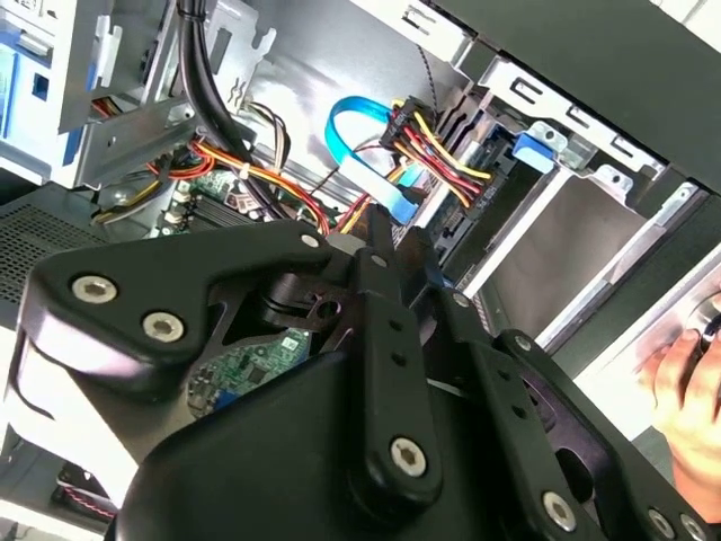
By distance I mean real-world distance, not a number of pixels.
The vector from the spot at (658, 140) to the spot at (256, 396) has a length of 17.3 centimetres.
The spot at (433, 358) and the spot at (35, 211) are 34.8 centimetres apart.
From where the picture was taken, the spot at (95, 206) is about 37.2 centimetres away.
